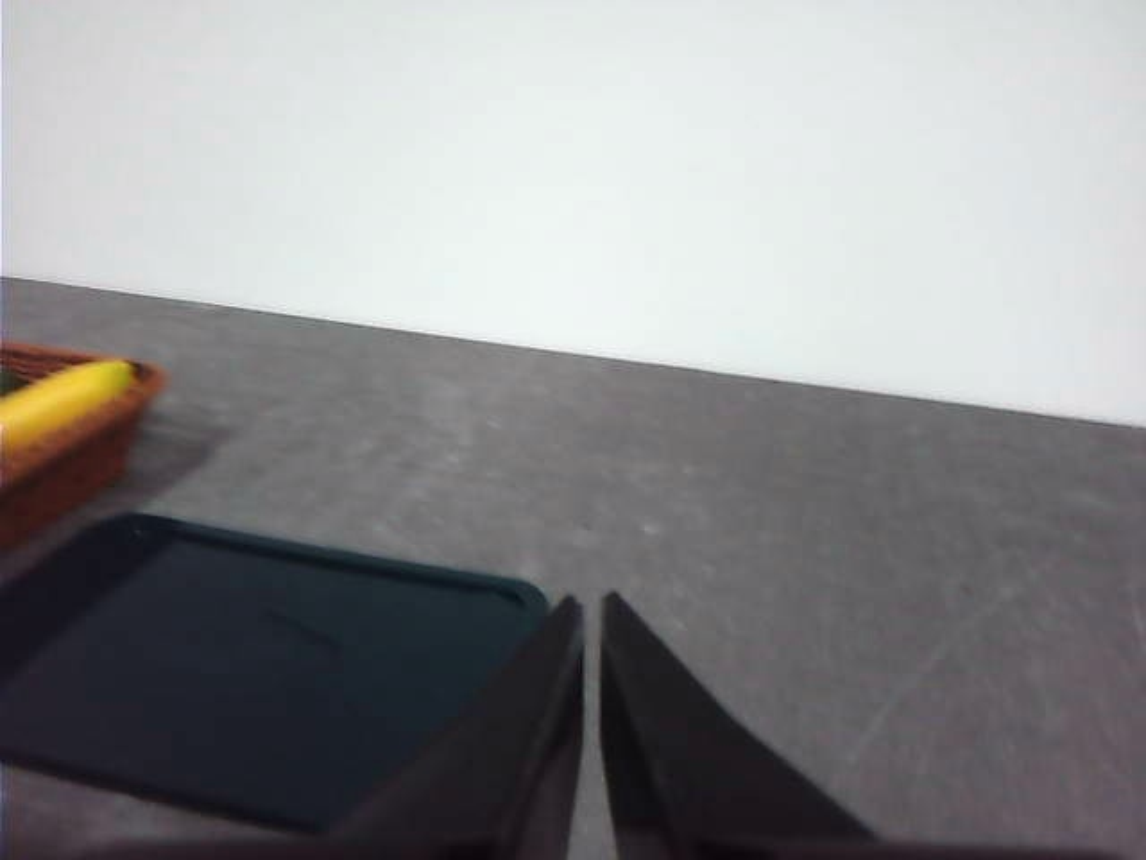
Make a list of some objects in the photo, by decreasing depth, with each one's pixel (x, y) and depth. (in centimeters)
yellow banana: [42, 407]; 47.9 cm
brown basket: [58, 473]; 46.0 cm
black tray: [271, 681]; 37.1 cm

